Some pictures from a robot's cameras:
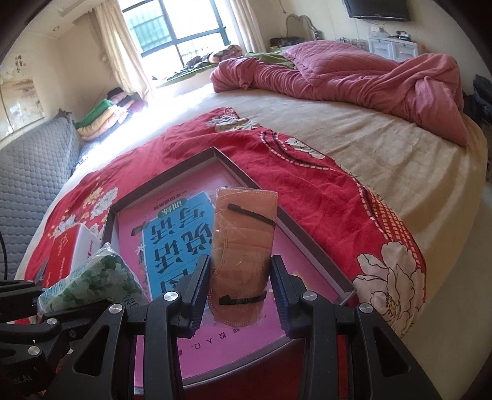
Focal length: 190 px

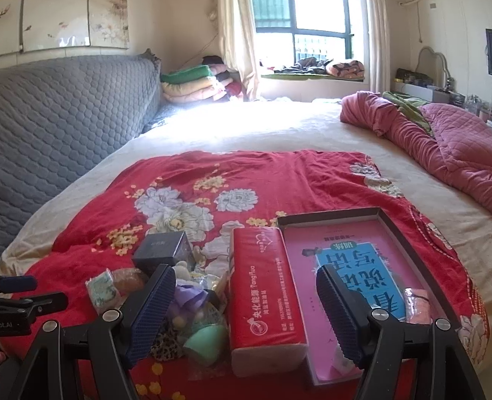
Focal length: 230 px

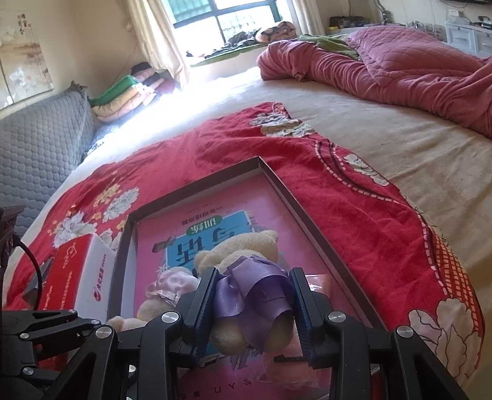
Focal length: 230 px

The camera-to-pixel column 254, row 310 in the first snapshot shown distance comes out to 10.2 cm.
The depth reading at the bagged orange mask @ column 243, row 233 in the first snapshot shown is 11.6 cm.
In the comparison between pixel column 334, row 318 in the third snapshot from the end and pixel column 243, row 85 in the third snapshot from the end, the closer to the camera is pixel column 334, row 318 in the third snapshot from the end.
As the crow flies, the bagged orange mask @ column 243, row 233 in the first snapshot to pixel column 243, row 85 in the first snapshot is 90.2 cm.
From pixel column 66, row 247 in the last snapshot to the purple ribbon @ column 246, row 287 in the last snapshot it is 24.6 cm.
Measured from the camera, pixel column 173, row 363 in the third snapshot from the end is 4.3 cm away.
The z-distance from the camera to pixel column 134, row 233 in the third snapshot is 31.0 cm.
